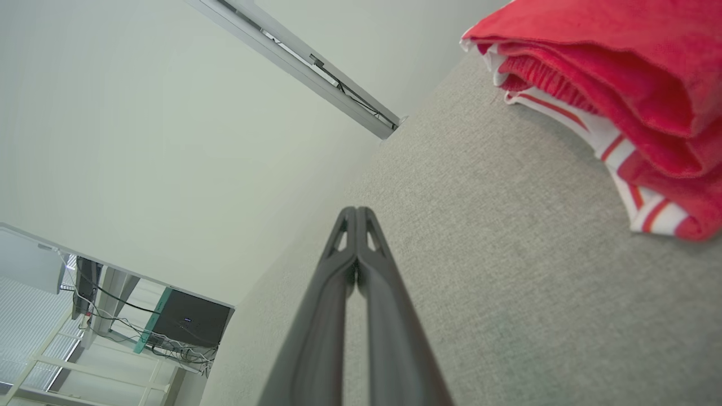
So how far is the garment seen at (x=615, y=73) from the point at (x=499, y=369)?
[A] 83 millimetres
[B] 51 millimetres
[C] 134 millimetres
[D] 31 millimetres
[C] 134 millimetres
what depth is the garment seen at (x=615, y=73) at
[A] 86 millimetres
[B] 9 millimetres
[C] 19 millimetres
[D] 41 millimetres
[A] 86 millimetres
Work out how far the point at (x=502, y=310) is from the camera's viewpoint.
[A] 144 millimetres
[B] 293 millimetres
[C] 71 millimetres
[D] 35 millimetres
[A] 144 millimetres
